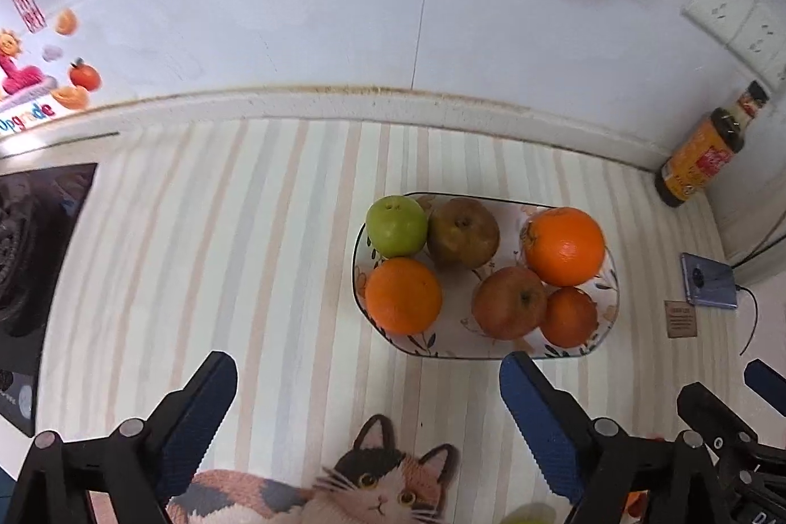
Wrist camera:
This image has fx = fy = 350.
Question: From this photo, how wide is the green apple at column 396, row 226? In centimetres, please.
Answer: 5.0

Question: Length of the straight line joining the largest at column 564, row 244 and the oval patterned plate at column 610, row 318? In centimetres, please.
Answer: 10.7

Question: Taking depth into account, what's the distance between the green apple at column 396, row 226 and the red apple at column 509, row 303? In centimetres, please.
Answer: 10.8

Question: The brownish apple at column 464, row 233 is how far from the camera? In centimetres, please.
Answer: 27.8

